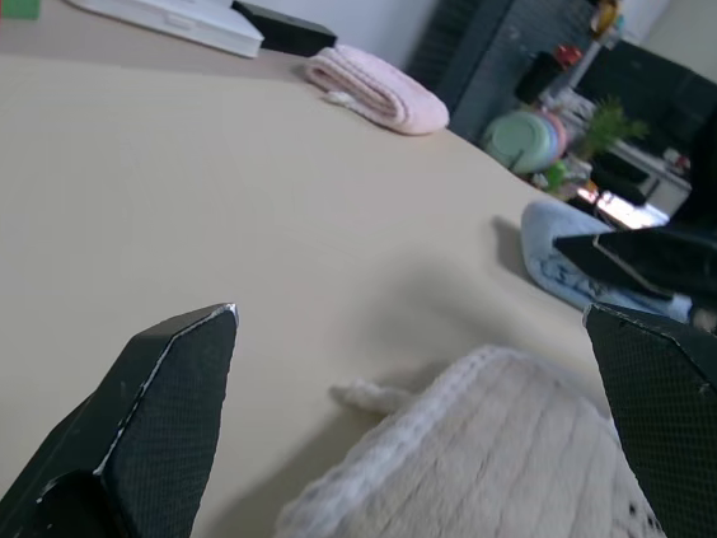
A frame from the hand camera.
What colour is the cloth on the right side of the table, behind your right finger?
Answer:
Light blue.
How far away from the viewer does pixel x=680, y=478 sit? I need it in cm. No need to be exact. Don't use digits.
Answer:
seven centimetres
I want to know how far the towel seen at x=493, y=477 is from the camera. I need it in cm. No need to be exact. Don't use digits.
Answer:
sixteen centimetres
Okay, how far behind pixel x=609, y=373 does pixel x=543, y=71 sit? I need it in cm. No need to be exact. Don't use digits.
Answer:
one hundred thirteen centimetres
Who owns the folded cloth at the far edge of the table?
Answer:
I can't tell from the photo.
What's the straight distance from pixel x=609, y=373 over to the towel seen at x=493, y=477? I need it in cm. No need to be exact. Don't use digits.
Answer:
nine centimetres
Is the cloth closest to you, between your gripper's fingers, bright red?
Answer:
No, the cloth between my gripper's fingers is white or cream.
